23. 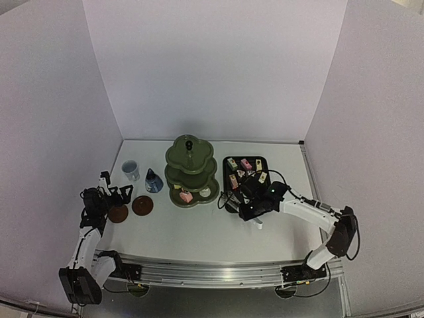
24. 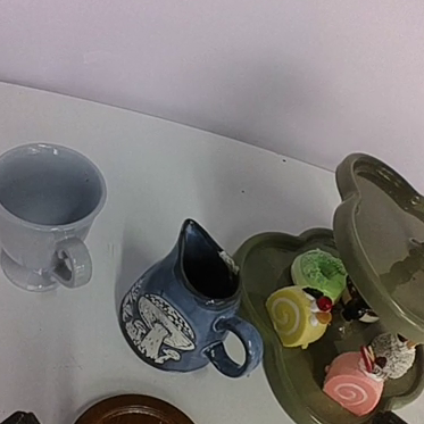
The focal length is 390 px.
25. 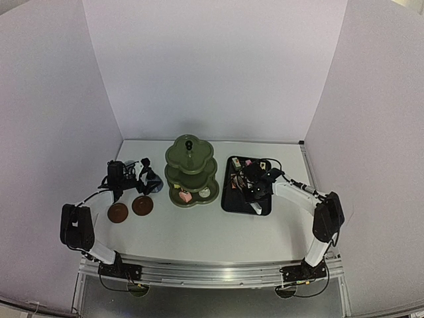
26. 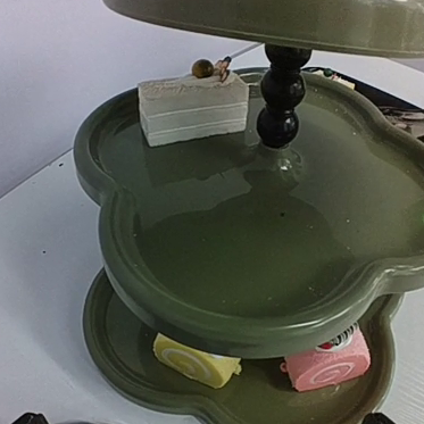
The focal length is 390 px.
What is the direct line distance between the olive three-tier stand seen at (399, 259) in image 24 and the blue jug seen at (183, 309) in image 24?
about 190 mm
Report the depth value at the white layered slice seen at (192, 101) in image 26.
about 234 mm
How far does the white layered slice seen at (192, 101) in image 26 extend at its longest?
about 70 mm
